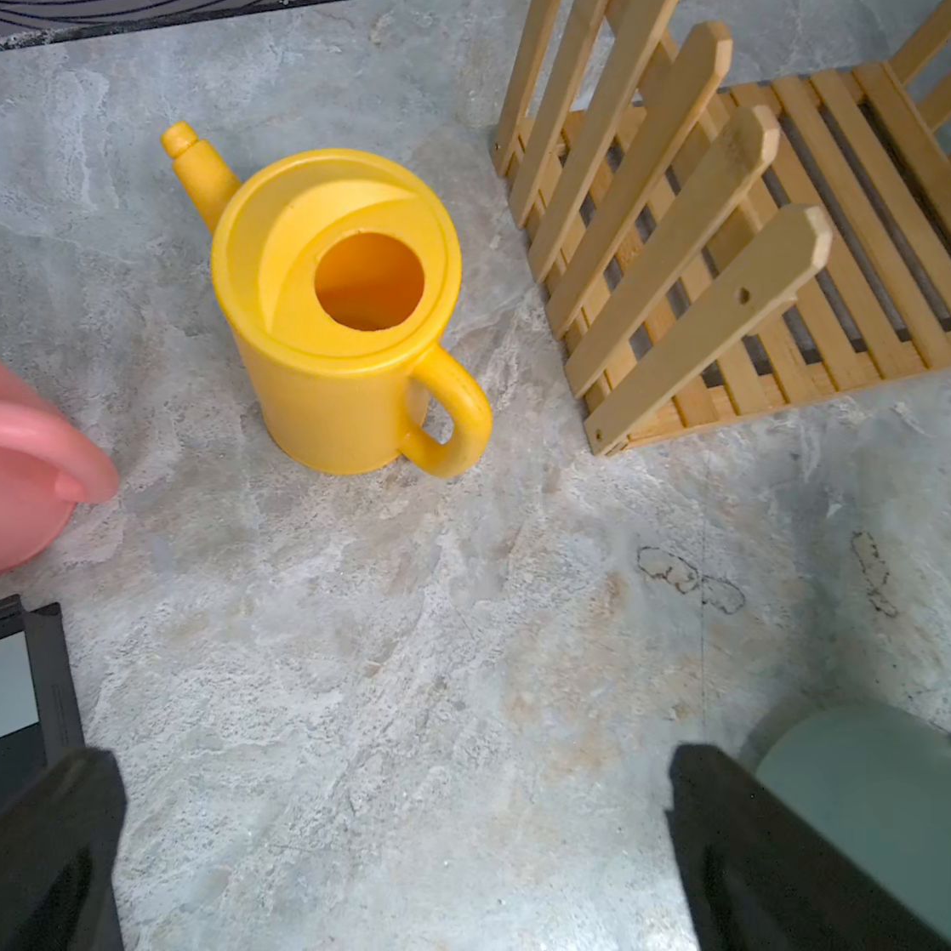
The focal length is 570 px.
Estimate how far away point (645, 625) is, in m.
0.293
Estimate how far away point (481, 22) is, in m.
0.419
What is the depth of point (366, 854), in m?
0.257
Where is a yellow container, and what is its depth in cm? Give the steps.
Pixel: (338, 247)
Endpoints: (233, 328), (459, 248)
Span in pixels = √((459 - 233)² + (328 - 248)²) = 240 px
Physical span ≈ 8.8 cm
Distance = focal length × physical span / span in pixels = 570 × 8.8 / 240 = 20.9 cm
